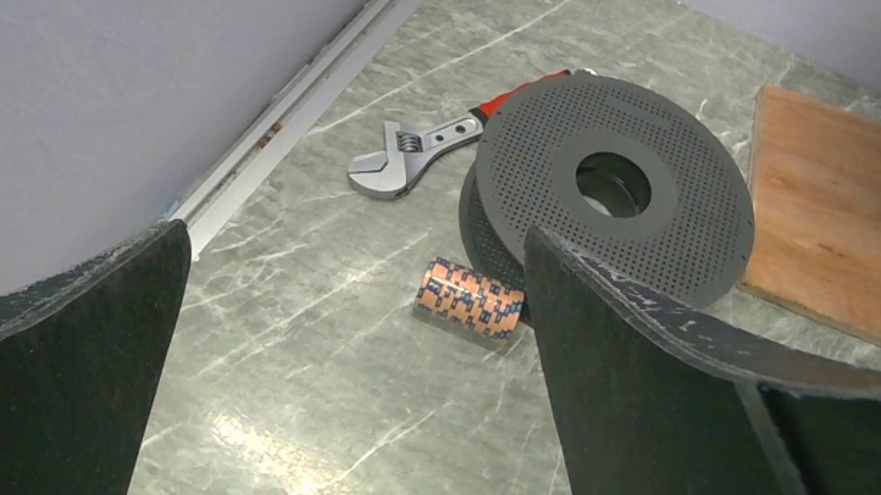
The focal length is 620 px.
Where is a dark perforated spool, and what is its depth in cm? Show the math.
Location: (582, 114)
Opposite edges: (480, 149), (751, 216)
Apparent size = √((751 − 480)² + (216 − 149)²) = 279 px
True size ≈ 19.6 cm
Depth = focal length × true size / apparent size = 620 × 19.6 / 279 = 43.6 cm
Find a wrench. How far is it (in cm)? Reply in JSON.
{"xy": [383, 171], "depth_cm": 49.1}
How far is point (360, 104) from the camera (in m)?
0.54
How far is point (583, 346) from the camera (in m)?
0.11
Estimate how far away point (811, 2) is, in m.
0.59
